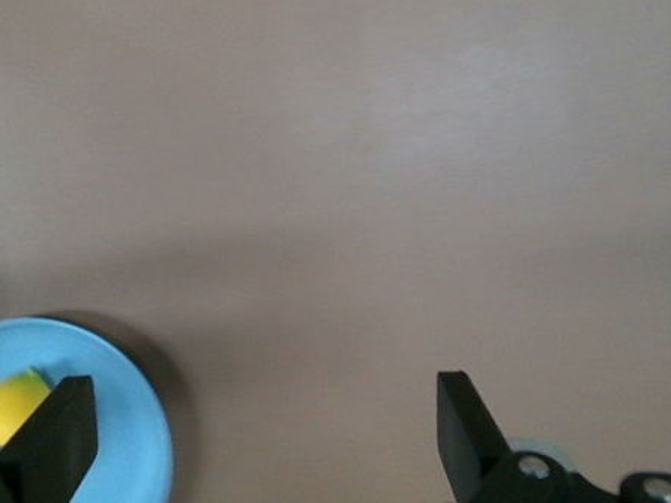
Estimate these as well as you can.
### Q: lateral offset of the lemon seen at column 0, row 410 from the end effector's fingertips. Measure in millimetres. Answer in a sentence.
Relative to the jaws, the side-to-side position of the lemon seen at column 0, row 410 is 189 millimetres left.

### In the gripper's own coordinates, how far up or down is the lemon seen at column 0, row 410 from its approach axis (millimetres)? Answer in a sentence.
Looking through the wrist camera, the vertical separation between the gripper's forward line and the lemon seen at column 0, row 410 is 124 millimetres down.

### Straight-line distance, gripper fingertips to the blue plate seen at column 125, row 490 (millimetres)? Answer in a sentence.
The separation between the fingertips and the blue plate seen at column 125, row 490 measures 325 millimetres.

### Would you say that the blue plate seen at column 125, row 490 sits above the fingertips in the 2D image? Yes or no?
No.

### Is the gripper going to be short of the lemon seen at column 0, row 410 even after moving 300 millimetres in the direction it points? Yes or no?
no

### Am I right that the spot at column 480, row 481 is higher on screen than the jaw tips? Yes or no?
No.

